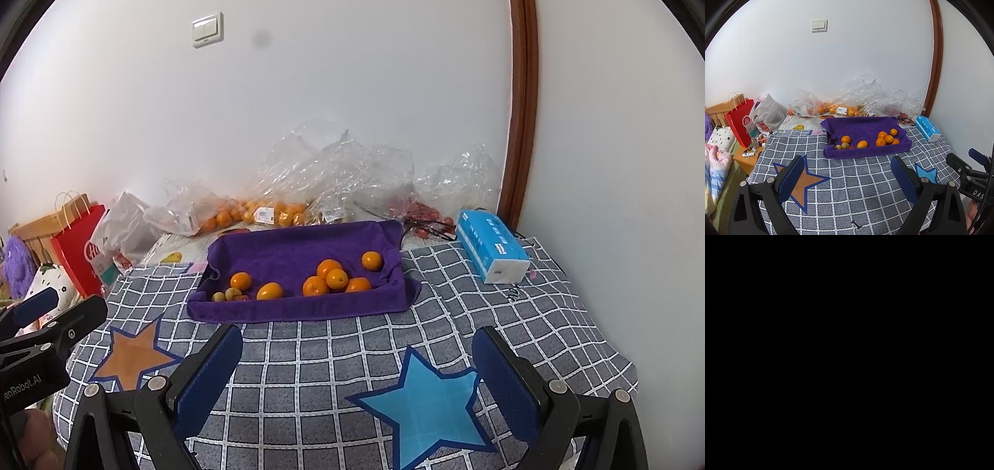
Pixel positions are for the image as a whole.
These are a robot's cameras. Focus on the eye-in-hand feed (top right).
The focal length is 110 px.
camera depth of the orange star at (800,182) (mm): 269
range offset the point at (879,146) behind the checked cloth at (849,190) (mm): 129
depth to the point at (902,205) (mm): 224
